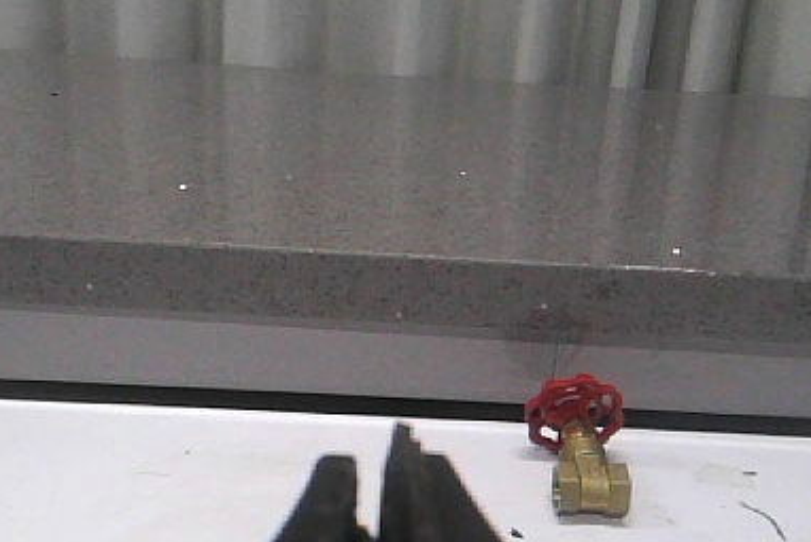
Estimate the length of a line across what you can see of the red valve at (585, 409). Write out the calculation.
Actual size ~ 4.9 cm
Edges: (527, 418), (621, 404)
Size in the image = sqrt((621 - 527)**2 + (418 - 404)**2) = 95 px
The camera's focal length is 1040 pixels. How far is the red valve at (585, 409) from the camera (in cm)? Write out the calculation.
Depth = focal length * actual size / size in the image = 1040 * 4.9 / 95 = 53.6 cm
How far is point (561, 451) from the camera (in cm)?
52.4
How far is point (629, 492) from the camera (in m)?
0.49
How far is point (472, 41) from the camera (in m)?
1.17
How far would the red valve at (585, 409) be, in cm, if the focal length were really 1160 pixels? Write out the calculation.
Depth = focal length * actual size / size in the image = 1160 * 4.9 / 95 = 59.8 cm
